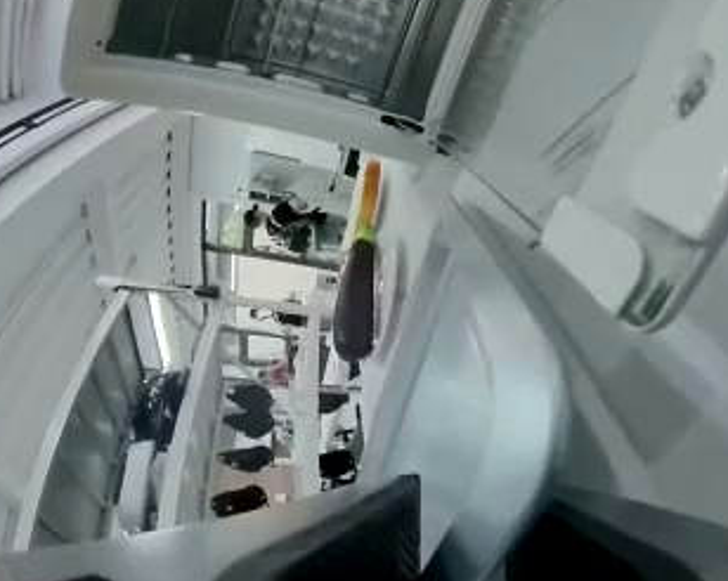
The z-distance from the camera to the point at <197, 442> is 131.6 cm.
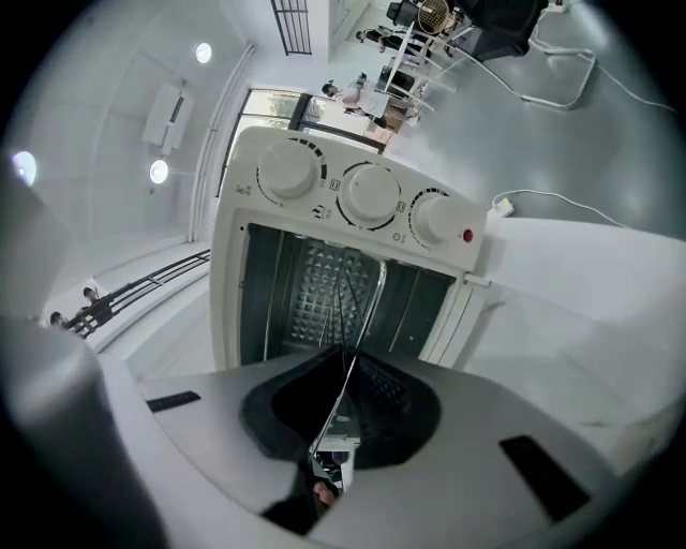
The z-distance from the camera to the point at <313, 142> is 10.4 cm.
